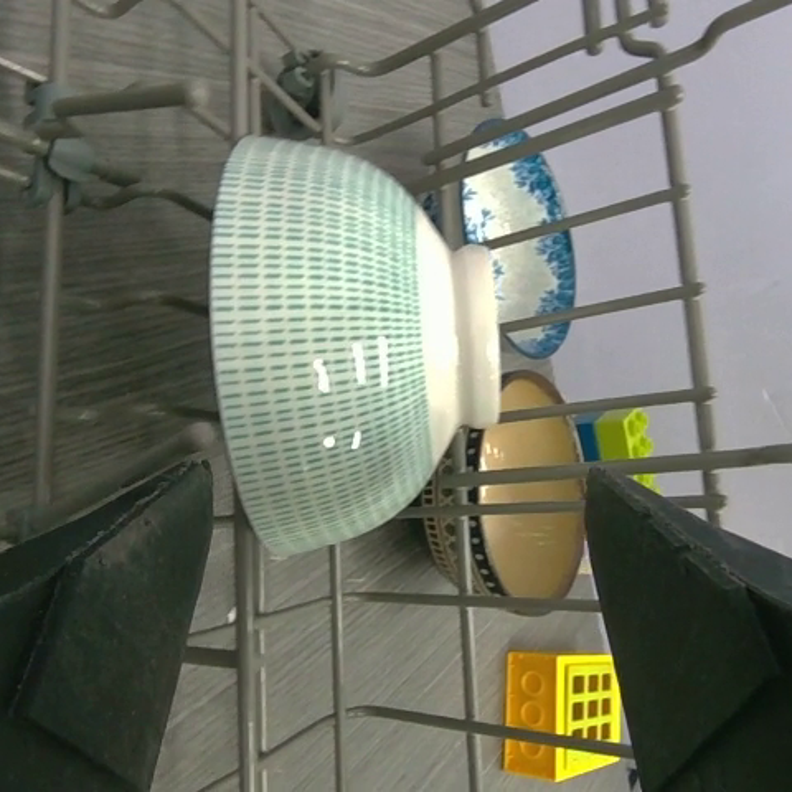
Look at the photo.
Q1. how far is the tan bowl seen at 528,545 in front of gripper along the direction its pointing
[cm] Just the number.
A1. 8.0

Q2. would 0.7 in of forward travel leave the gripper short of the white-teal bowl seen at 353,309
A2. Yes

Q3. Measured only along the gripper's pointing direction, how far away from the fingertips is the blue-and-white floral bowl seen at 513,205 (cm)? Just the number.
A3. 25.2

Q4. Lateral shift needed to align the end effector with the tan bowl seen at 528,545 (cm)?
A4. right 5.8

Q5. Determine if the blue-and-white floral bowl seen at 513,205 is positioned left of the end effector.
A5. No

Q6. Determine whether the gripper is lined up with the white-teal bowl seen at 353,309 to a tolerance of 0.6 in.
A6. No

